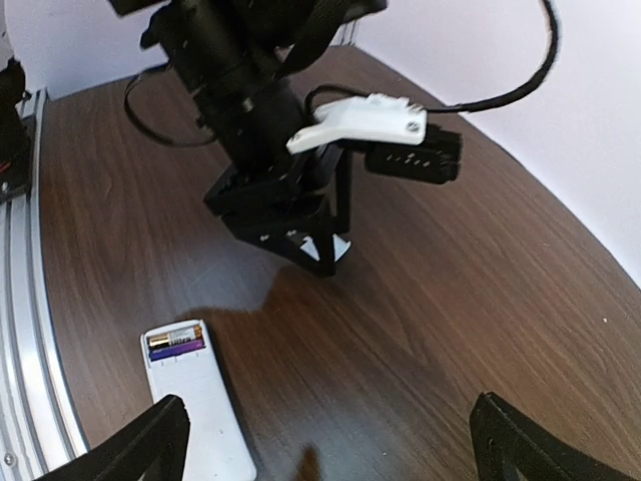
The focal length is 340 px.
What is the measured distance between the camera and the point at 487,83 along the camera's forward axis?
55.4 centimetres

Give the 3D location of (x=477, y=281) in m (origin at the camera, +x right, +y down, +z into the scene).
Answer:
(0.165, 0.047, 0.344)

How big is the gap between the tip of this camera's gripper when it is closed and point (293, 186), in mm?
122

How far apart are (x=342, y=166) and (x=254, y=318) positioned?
14.2 cm

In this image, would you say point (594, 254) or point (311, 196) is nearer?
point (311, 196)

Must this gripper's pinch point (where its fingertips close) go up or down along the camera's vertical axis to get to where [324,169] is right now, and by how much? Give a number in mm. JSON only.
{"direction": "up", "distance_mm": 95}

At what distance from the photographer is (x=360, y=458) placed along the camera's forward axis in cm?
21.5

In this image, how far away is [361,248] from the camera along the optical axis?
344 mm

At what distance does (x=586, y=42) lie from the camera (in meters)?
0.372

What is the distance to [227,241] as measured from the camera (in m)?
0.319

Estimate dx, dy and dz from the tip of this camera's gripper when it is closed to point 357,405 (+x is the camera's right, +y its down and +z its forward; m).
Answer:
(0.023, 0.075, 0.150)

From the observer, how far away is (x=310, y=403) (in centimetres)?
23.8

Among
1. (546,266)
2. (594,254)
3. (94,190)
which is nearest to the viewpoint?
(94,190)

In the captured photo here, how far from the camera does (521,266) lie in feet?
1.221

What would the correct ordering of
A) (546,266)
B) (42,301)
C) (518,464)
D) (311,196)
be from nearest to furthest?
(518,464) < (311,196) < (42,301) < (546,266)

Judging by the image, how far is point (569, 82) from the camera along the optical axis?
42.6 cm

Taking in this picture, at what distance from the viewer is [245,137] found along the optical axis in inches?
7.19

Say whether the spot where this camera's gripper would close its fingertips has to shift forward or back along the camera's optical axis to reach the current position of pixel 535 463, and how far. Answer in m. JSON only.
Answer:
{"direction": "back", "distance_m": 0.036}

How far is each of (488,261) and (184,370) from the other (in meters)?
0.333

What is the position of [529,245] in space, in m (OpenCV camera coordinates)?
(0.273, 0.009, 0.400)

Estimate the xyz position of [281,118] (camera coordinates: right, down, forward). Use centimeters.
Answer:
(-2.4, -6.7, 18.1)

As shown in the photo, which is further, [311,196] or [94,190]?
[94,190]

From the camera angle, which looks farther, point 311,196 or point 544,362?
point 544,362

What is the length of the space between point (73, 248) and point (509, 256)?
1.610 ft

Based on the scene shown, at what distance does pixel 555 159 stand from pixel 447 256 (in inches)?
13.69

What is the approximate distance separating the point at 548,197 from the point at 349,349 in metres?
0.447

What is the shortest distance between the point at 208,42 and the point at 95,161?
30.9 centimetres
